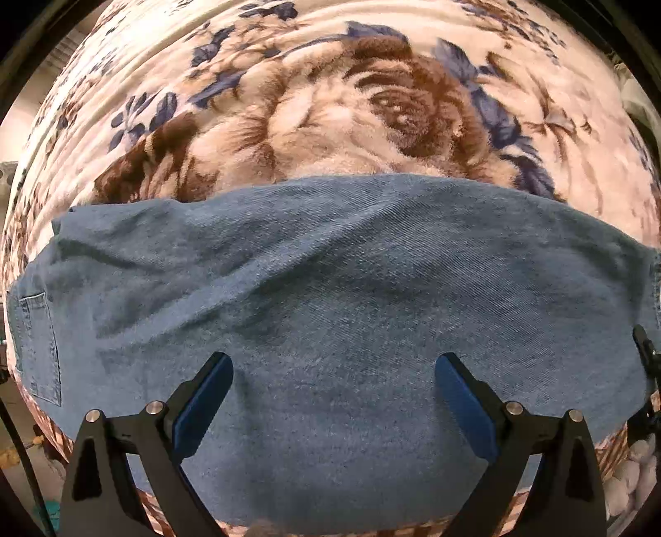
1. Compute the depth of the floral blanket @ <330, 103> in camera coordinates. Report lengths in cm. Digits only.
15.7
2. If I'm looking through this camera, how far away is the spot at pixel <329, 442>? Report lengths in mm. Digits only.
111
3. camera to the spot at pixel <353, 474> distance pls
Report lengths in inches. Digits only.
4.1
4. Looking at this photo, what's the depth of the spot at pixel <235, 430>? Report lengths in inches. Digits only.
4.5
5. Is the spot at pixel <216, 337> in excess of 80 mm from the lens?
Yes.
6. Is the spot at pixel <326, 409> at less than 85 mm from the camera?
No.
